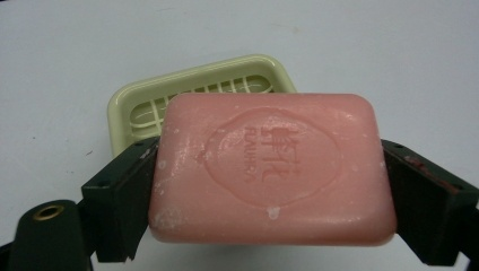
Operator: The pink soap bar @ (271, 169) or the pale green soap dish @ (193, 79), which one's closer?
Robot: The pink soap bar
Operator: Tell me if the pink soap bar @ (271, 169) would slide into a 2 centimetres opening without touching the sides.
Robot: No
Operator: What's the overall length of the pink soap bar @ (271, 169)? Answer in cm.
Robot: ~6.9 centimetres
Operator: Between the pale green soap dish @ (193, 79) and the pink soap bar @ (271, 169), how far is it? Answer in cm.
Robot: ~11.7 centimetres
